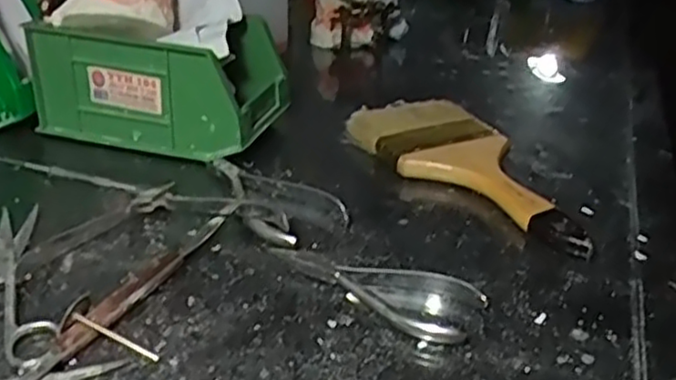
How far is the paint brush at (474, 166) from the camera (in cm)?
51.8
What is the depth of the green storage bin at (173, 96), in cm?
54.9
